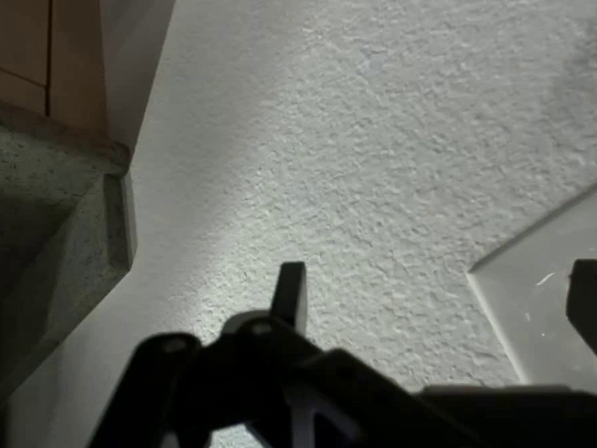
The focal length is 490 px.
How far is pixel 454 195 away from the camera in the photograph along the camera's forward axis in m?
0.208

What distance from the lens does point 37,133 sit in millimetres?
446

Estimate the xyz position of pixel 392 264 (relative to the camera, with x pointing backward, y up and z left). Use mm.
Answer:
(-223, -19, -43)

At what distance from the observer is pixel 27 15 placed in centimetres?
59.3

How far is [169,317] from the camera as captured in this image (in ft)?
1.192

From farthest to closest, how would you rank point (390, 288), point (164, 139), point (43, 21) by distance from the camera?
point (43, 21) > point (164, 139) > point (390, 288)

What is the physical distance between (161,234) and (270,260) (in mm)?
148

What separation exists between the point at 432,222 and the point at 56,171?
385 mm

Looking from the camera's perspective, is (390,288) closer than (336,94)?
Yes

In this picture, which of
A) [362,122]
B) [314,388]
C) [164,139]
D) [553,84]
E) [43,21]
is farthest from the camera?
[43,21]

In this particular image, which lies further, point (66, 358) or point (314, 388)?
point (66, 358)

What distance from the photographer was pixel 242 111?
0.365 meters

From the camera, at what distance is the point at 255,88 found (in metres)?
0.359

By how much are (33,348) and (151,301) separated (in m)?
0.195

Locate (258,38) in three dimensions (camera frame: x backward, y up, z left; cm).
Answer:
(-37.5, 13.9, 2.9)

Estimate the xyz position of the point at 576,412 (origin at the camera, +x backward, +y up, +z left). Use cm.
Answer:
(-8.6, -3.5, -5.2)

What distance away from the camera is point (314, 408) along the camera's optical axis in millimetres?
90

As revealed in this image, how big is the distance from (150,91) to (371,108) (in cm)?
31.4

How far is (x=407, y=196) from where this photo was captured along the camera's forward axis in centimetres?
22.8

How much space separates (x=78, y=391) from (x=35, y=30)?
1.318 ft

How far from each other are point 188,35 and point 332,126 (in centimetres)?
25.6

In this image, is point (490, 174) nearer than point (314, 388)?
No

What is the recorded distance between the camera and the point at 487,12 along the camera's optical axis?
22.1 cm
